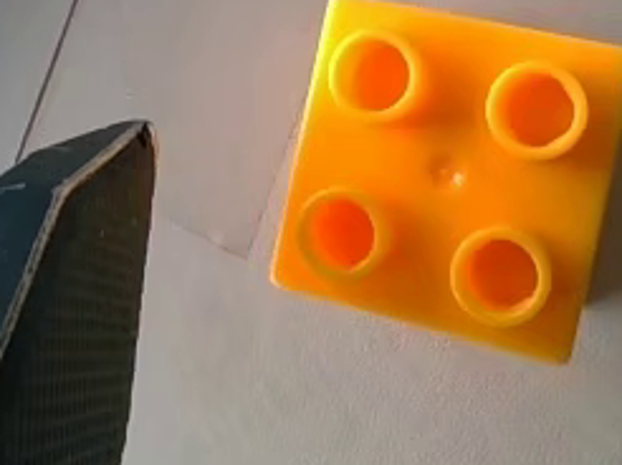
The breadth of the yellow cube @ (456,157) is about 2.9 cm.
